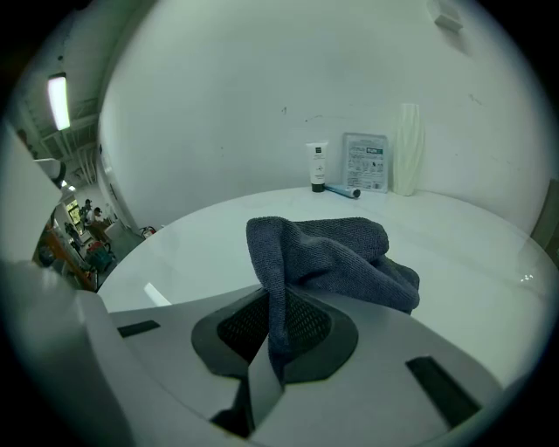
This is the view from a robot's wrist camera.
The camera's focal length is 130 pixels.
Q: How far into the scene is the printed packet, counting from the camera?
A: 27.3 centimeters
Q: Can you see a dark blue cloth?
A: yep
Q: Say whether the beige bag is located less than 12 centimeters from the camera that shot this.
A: not in frame
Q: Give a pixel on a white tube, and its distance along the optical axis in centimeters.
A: 315,168, 28.0 centimeters
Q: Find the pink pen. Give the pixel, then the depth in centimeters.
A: not in the image
